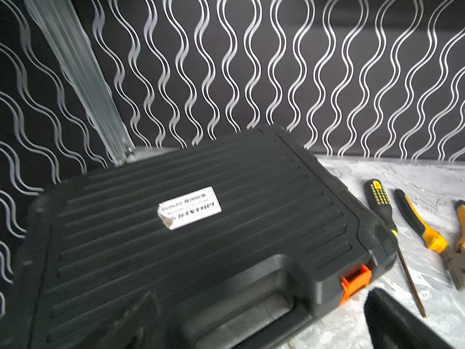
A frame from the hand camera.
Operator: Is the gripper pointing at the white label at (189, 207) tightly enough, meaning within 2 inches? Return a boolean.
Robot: false
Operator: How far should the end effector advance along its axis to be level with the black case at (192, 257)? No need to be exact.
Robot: around 4 inches
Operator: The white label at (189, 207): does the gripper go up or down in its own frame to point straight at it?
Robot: down
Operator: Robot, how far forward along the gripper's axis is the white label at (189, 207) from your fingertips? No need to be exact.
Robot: around 6 inches
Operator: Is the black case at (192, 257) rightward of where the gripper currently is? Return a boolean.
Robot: false
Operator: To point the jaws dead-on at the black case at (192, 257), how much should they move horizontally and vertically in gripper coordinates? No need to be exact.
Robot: left: 3 inches, down: 3 inches
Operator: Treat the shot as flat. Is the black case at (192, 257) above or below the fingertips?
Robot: above
